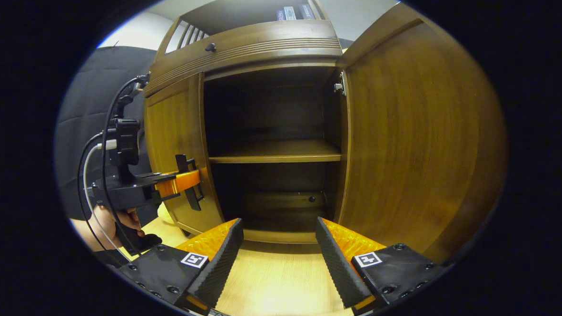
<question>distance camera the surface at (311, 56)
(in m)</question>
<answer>0.228m.</answer>
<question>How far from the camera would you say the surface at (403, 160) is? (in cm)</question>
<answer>10.8cm.</answer>
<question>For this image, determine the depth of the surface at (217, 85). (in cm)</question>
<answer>32.9cm.</answer>
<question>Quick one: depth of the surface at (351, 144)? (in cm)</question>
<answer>24.7cm.</answer>
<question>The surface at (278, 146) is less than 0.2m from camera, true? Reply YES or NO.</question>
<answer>NO.</answer>
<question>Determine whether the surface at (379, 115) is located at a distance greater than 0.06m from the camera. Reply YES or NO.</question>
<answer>YES.</answer>
